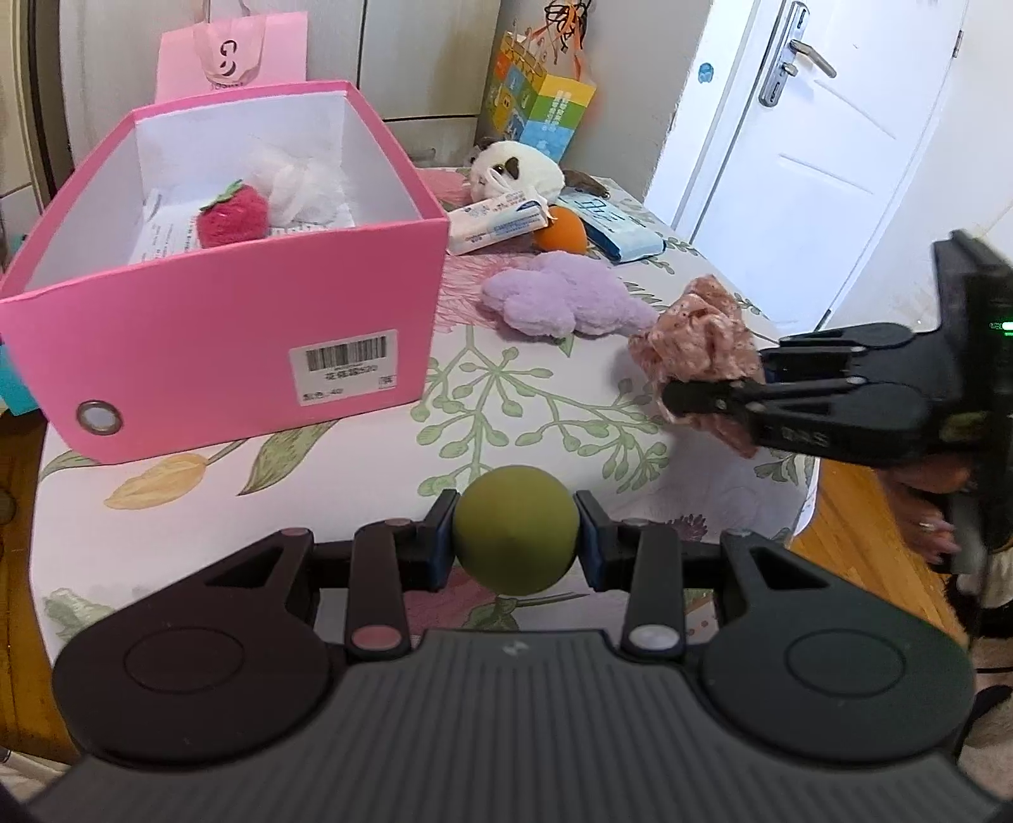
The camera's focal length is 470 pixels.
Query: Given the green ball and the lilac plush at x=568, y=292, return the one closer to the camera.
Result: The green ball, I think.
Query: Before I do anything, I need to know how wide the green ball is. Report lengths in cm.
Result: 3.1 centimeters, roughly.
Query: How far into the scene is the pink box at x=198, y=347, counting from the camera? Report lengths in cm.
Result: The depth is 15.9 centimeters.
